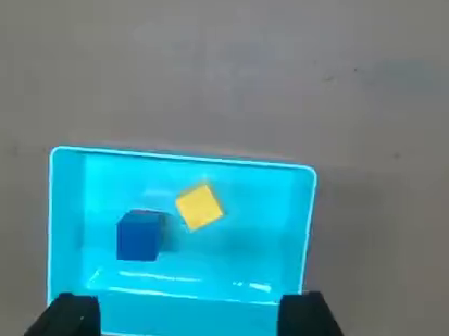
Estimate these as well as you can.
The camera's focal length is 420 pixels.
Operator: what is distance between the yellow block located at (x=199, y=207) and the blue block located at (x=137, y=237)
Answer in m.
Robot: 0.092 metres.
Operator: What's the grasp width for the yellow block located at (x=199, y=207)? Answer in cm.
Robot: 5.7 centimetres.
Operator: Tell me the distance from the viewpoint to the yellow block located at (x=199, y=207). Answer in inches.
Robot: 22.0 inches.
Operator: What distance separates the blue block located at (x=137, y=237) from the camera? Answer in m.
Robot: 0.517 metres.
